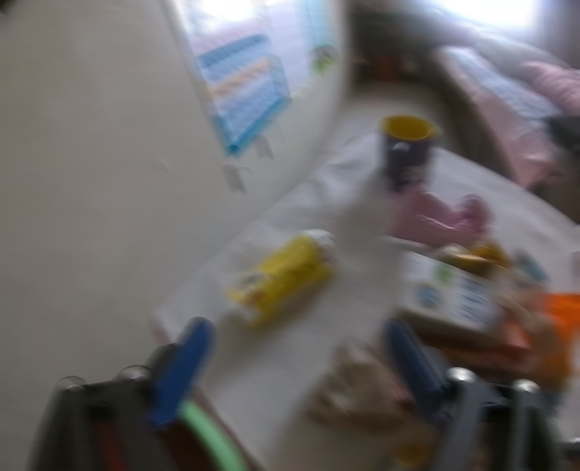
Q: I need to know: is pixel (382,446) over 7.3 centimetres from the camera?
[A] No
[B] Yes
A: B
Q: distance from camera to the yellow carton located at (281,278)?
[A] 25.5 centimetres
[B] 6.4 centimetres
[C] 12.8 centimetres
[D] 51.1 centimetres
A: A
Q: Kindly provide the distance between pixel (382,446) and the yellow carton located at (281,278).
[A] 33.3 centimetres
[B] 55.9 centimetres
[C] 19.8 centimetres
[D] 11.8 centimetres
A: C
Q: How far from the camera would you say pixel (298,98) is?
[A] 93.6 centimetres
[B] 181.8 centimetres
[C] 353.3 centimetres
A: A
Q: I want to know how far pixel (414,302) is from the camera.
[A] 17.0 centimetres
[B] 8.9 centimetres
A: A
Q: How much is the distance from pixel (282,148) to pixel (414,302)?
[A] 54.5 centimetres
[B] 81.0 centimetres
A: B
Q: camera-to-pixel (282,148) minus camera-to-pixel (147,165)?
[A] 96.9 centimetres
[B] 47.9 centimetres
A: B
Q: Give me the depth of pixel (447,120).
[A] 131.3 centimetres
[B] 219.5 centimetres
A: A
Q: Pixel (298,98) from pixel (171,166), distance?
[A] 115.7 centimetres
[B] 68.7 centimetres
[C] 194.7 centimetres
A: B
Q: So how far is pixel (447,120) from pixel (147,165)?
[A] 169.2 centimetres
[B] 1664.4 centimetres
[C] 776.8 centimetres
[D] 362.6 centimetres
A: A
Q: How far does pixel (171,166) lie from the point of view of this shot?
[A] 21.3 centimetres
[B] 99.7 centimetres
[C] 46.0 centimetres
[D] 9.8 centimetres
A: C
